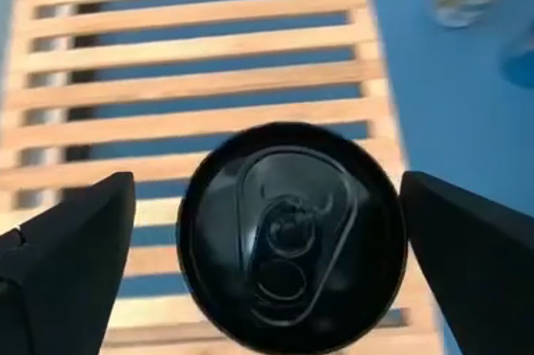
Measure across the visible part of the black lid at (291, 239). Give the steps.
Real size ~ 5.1 cm
Endpoints: (178, 239), (405, 239)
Apparent size = 405 - 178 = 227 px
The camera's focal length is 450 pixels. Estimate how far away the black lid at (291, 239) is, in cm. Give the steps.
Distance = focal length * real size / apparent size = 450 * 5.1 / 227 = 10.1 cm
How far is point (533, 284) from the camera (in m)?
0.066
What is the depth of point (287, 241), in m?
0.099
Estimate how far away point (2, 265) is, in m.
0.062
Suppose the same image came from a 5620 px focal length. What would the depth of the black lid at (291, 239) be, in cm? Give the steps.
Distance = focal length * real size / apparent size = 5620 * 5.1 / 227 = 126.3 cm
